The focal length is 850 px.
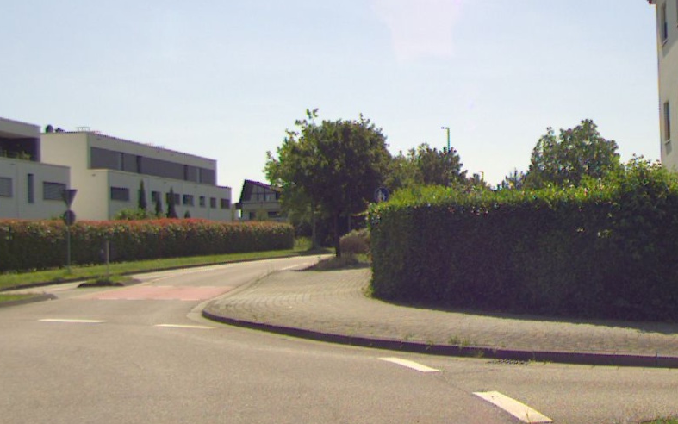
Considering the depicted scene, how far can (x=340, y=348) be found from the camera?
1131 cm

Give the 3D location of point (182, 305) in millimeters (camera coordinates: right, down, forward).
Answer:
(-3389, 2008, 19788)

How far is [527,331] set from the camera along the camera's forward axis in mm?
11620

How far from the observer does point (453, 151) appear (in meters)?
79.1

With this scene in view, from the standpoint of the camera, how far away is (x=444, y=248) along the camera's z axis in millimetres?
16020

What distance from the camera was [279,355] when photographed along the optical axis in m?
10.8

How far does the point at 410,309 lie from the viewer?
48.6 ft

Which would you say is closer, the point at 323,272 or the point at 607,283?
the point at 607,283

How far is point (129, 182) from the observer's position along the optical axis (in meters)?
70.1

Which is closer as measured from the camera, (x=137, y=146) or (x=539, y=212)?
(x=539, y=212)

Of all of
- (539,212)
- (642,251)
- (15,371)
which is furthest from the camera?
(539,212)

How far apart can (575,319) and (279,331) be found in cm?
465

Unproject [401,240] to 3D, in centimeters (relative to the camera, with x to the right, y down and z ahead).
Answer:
(129, 55, 1712)

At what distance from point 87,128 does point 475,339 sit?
197 ft

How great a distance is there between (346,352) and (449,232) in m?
5.63

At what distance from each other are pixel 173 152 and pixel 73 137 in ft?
51.8

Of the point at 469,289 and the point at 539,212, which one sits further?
the point at 469,289

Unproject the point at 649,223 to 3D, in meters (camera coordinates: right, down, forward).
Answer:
(4.93, 0.19, 12.92)

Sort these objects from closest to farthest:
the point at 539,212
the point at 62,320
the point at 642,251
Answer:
1. the point at 642,251
2. the point at 539,212
3. the point at 62,320

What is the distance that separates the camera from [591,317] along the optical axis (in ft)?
42.4

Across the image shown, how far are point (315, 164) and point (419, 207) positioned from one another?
731 inches

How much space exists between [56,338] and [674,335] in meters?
8.70

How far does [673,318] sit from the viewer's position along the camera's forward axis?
492 inches
